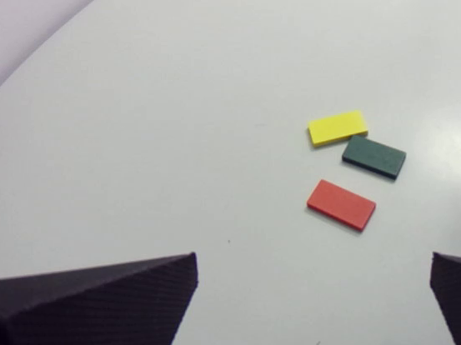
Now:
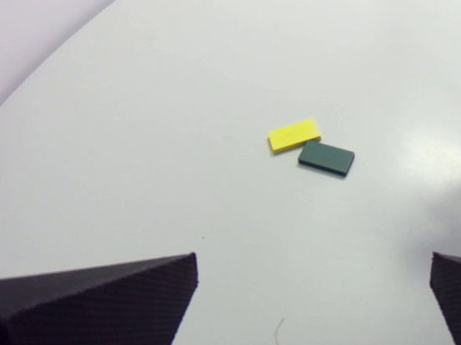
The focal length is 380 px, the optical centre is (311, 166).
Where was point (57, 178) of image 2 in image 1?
[68, 160]
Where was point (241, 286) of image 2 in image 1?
[272, 298]
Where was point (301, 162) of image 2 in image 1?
[345, 159]
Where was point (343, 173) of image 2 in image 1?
[392, 176]
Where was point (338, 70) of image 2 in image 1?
[387, 58]
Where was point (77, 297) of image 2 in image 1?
on the gripper
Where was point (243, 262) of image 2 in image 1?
[276, 271]
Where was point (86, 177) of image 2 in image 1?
[100, 160]
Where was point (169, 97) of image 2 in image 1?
[197, 76]
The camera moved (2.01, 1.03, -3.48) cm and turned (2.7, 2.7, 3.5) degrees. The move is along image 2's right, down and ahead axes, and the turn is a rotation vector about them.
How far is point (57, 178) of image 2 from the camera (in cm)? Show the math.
In image 1: (68, 160)
Lens distortion: too large to triangulate
Estimated depth ≈ 34.4 cm
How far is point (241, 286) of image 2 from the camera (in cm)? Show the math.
In image 1: (272, 298)
Lens distortion: too large to triangulate
Estimated depth ≈ 25.9 cm
